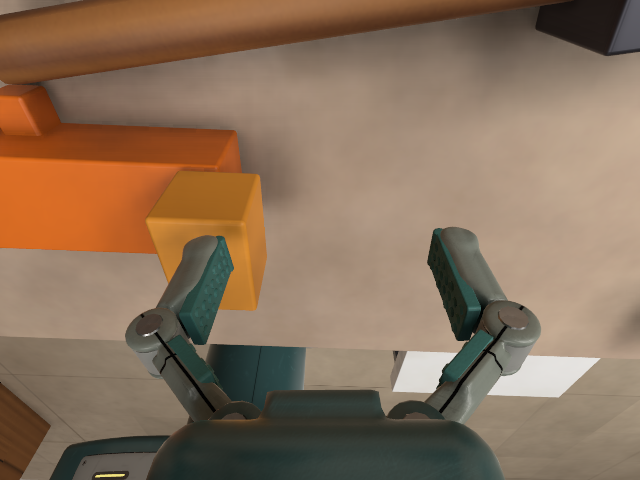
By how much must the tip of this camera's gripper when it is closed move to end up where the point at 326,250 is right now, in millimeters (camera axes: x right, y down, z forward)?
(2, 5, 135)

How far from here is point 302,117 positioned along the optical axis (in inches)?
7.50

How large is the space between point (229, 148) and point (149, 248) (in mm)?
75

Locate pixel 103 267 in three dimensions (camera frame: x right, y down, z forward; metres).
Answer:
(-0.173, 0.022, 0.272)

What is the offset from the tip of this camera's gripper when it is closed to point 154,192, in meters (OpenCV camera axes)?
(-0.086, -0.026, 0.051)

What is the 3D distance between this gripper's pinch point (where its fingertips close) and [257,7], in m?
0.093

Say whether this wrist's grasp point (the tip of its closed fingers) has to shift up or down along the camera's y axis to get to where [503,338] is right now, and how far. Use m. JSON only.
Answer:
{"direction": "down", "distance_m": 0.021}

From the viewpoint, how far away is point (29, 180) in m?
0.168

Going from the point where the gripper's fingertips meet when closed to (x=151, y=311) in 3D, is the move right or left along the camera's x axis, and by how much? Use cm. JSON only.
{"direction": "left", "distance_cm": 4.8}

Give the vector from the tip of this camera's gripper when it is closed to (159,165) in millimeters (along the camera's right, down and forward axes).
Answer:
(-79, -38, 42)

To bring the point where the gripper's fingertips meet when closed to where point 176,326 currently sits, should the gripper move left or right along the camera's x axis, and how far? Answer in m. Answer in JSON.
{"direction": "left", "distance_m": 0.041}

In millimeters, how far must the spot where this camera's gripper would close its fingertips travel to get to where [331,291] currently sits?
170

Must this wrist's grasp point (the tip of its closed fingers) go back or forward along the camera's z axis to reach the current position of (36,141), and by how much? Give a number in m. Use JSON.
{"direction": "forward", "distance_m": 0.054}

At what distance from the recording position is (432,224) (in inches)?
9.36

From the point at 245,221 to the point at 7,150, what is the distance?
5.21 inches

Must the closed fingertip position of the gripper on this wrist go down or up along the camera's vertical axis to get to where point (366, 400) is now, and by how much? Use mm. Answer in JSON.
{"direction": "down", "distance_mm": 27}

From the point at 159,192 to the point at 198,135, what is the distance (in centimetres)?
4.0

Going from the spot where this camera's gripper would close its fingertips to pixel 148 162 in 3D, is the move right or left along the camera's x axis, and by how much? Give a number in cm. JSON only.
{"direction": "left", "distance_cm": 8.5}

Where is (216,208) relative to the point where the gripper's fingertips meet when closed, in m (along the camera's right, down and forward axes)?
(-0.045, -0.015, 0.019)

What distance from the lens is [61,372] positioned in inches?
72.34
